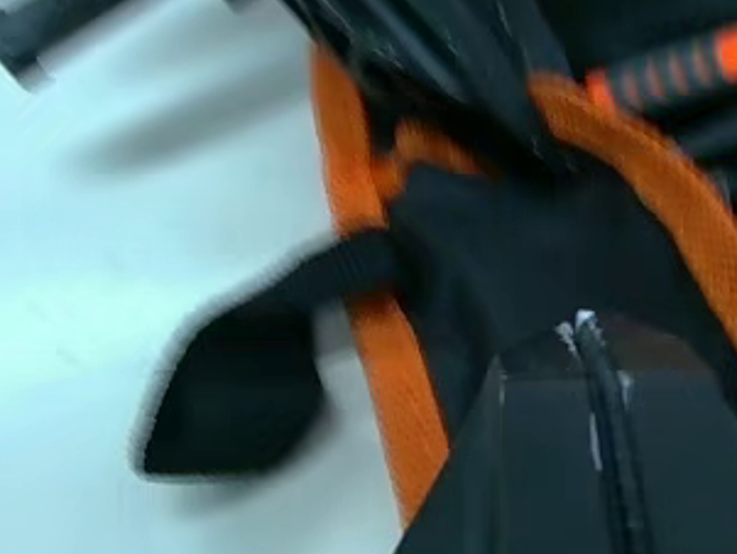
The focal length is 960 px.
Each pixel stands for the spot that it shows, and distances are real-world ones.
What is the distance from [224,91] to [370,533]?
0.344ft

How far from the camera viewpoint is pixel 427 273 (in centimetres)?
15.5

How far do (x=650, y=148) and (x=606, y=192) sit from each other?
0.034 feet

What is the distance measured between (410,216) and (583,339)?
80 millimetres

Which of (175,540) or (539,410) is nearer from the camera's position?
(539,410)

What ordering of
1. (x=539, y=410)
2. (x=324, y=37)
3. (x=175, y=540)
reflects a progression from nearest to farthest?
(x=539, y=410) → (x=175, y=540) → (x=324, y=37)

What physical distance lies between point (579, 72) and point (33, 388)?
0.353 ft

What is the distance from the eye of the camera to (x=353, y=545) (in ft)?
0.425

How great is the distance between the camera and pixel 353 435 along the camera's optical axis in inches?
5.54

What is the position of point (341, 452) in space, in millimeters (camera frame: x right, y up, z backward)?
(-4, -25, -139)

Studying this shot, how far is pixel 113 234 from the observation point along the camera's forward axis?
0.585 feet

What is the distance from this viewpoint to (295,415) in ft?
0.466

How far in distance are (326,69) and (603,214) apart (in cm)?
6.2

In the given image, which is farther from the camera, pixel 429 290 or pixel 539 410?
pixel 429 290

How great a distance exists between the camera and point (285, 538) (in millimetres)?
132

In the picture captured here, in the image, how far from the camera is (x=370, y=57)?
0.163 metres

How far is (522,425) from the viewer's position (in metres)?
0.068

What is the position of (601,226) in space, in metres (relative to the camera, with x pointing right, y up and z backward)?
(0.039, 0.008, -0.157)

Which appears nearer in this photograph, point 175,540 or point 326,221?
point 175,540

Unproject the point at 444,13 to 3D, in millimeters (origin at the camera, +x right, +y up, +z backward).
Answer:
(13, 44, -160)

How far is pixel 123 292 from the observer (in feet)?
0.553

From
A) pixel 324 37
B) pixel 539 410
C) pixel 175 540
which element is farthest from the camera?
pixel 324 37
